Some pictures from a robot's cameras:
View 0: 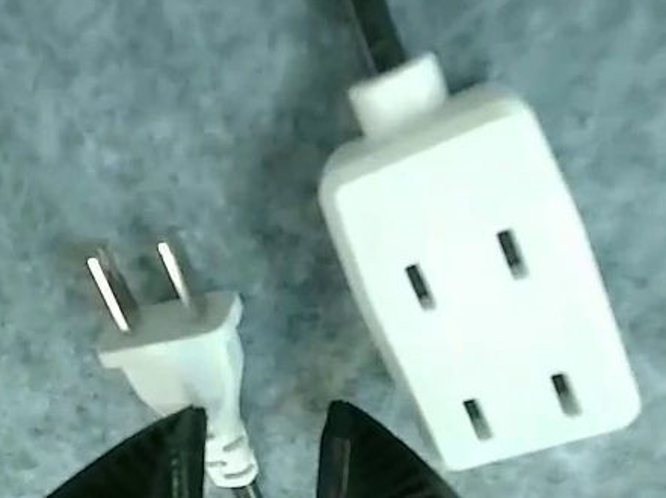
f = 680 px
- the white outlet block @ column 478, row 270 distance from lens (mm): 90
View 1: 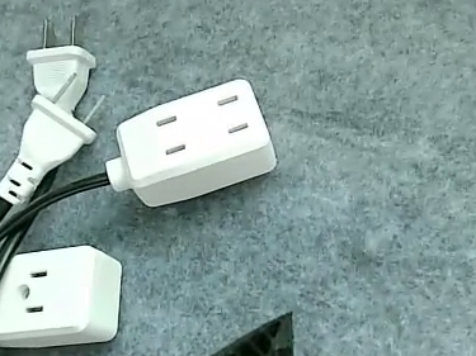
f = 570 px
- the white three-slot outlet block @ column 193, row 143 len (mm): 51
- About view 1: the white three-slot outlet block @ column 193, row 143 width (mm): 33
